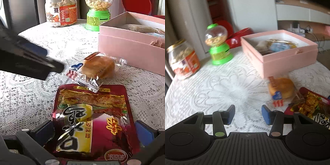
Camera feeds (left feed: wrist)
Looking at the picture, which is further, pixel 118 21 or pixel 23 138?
pixel 118 21

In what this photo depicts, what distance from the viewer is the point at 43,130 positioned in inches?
4.03

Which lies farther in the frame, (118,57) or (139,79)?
(118,57)

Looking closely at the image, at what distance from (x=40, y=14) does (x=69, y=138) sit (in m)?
0.804

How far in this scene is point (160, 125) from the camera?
0.143 meters

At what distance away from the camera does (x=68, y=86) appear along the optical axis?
0.180 m

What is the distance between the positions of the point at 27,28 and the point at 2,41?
83.5 centimetres

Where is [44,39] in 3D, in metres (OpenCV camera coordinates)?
(-0.108, -0.123, 0.374)

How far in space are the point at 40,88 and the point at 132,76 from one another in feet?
0.485

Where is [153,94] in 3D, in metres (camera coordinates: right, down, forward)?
(0.102, 0.016, 0.182)

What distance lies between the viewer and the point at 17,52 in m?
0.121

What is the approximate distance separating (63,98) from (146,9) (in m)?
0.803

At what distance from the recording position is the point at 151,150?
0.199ft

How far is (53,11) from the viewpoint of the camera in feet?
1.395

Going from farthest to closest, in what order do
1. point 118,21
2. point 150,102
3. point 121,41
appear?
point 118,21
point 121,41
point 150,102

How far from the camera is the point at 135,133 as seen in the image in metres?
0.116

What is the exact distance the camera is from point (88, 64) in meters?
0.190

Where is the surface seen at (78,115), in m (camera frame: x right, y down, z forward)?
(-0.004, 0.032, 0.130)

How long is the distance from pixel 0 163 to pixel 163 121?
0.171m

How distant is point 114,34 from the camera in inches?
8.93

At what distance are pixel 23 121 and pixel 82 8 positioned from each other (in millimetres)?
862

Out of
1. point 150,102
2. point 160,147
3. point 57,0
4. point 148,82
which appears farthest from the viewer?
point 57,0
